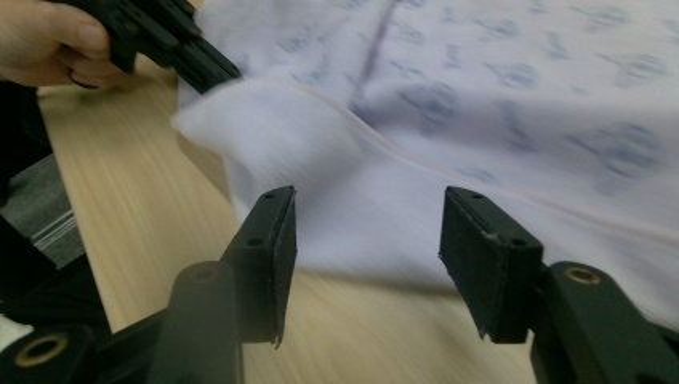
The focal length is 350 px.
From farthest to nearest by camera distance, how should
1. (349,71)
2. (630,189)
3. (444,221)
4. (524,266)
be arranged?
1. (349,71)
2. (630,189)
3. (444,221)
4. (524,266)

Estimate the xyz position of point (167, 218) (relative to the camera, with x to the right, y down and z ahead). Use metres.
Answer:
(-0.100, 0.016, 0.203)

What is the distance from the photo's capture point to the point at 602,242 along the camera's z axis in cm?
14.1

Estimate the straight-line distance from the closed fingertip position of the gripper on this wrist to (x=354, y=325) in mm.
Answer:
57

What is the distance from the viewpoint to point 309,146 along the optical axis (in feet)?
0.590

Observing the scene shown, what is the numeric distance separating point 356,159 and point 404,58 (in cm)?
9.3

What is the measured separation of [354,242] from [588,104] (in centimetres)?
13.2

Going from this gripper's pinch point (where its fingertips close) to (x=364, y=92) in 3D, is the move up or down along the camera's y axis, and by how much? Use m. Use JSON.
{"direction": "up", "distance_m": 0.068}

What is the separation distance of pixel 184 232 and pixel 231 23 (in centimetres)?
21.1

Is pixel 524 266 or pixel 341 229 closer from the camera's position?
pixel 524 266

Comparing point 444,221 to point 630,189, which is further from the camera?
point 630,189

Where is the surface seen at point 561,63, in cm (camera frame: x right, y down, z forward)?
(12.9, -7.5, 20.1)

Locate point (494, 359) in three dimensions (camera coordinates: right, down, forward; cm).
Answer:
(5.6, 6.0, 12.4)

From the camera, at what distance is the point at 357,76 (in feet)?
0.757

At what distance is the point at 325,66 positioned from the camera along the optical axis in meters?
0.244

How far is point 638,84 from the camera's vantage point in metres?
0.179

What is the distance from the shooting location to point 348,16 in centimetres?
27.4

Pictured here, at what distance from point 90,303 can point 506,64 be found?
0.344 m

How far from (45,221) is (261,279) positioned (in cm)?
153.9

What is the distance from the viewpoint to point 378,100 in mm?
205

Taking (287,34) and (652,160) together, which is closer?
(652,160)

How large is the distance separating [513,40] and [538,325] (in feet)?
0.689

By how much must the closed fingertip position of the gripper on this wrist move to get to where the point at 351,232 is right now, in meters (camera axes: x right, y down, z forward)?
(-0.003, 0.013, 0.055)

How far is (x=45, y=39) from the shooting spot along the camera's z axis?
0.726ft

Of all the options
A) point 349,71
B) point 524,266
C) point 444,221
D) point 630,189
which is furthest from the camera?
point 349,71

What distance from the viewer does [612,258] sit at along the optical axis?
0.135 meters

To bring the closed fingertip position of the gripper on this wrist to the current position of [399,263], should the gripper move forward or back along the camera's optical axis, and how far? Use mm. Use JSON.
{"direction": "forward", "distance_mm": 41}
